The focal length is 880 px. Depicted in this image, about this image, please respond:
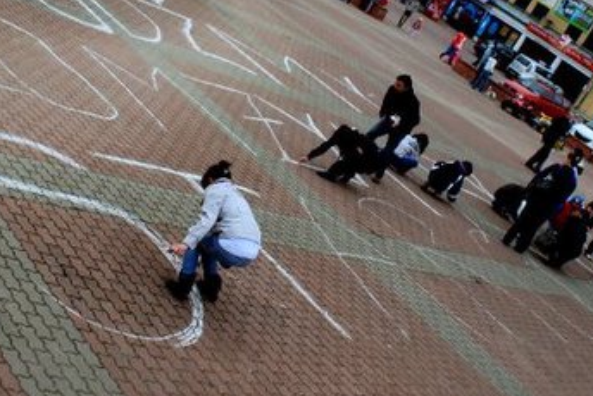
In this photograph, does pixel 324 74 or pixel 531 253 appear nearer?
pixel 531 253

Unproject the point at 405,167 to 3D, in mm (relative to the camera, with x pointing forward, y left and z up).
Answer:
(17195, -2107, 597)

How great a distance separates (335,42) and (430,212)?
1228 centimetres

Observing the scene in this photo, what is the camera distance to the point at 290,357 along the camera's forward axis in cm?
844

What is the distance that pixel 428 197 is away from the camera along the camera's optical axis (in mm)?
16764

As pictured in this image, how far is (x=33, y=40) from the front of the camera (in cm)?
1208

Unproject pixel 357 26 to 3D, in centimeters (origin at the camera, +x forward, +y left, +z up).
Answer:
(3369, -236, 662)

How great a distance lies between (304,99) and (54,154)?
9.45m

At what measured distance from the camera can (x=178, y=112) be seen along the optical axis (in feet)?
42.8

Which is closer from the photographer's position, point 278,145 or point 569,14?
point 278,145

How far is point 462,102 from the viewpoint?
3129 cm

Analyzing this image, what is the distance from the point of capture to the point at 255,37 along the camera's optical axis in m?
21.1

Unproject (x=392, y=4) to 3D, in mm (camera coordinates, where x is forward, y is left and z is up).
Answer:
(52425, -5733, 11642)

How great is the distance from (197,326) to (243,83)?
9406 mm

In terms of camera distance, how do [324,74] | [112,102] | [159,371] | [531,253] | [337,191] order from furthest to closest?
[324,74] → [531,253] → [337,191] → [112,102] → [159,371]

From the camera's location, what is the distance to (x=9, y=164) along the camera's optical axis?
28.2 feet

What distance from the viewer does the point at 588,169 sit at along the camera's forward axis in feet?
114

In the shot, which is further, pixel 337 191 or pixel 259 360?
pixel 337 191

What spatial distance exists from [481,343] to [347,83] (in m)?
11.5

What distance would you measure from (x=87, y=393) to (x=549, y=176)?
11.4m

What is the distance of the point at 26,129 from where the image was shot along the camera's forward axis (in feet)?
31.1

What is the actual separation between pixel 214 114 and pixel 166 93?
0.94m

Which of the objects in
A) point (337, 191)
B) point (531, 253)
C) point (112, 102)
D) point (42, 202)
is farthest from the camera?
point (531, 253)
